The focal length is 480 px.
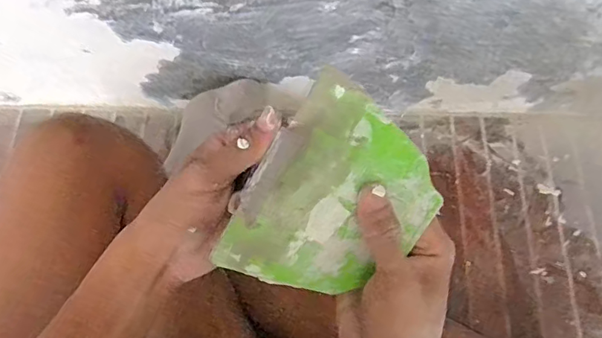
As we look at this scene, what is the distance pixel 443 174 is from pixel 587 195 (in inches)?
7.33

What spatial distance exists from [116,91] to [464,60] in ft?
1.35

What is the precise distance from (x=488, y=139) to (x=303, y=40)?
11.80 inches

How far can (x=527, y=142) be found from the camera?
0.63 metres

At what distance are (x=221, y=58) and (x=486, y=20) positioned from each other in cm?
26.9

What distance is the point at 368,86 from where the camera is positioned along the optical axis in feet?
1.82

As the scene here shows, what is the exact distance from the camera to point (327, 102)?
25.6 cm

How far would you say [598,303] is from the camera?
56.0 centimetres

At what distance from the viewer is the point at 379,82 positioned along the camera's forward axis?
55.6 centimetres

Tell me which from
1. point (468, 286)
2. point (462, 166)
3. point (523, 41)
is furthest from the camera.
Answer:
point (462, 166)

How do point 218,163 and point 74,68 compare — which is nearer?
point 218,163

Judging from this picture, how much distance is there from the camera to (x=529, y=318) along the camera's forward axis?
54.3 centimetres

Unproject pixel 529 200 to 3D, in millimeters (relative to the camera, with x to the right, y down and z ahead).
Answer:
(286, 40, 600)

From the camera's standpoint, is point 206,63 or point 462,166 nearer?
point 206,63

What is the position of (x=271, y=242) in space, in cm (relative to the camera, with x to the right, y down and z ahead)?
(-1.7, 4.2, 27.1)

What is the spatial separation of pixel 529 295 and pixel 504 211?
10.1cm

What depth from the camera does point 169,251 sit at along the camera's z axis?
0.29 metres

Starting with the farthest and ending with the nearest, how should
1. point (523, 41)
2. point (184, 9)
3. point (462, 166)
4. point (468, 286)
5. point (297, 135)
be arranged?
point (462, 166), point (468, 286), point (523, 41), point (184, 9), point (297, 135)

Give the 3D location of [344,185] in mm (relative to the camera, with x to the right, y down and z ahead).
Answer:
(25, 9, 270)

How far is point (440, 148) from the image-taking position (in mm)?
619

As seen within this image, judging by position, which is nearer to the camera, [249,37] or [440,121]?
[249,37]

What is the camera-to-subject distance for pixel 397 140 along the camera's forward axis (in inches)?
10.60

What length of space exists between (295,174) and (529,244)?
1.401 ft
